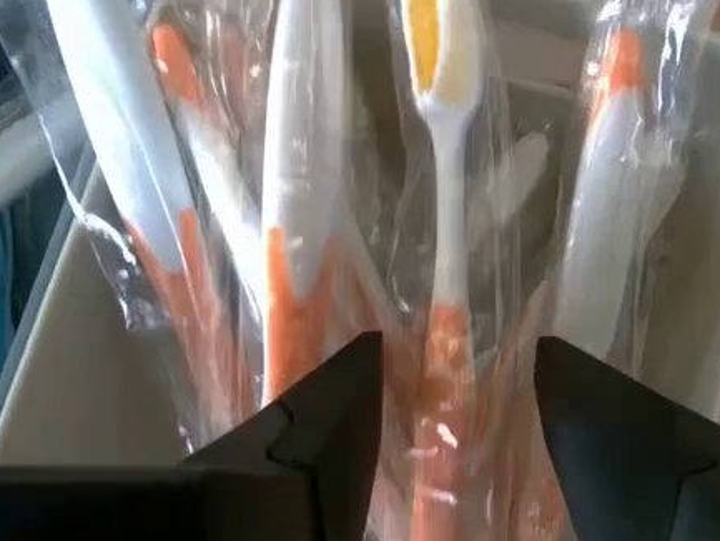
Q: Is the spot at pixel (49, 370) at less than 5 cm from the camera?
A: no
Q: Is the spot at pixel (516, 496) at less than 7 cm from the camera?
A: no
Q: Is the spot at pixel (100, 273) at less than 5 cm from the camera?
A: no
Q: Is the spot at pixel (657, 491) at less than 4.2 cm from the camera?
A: no
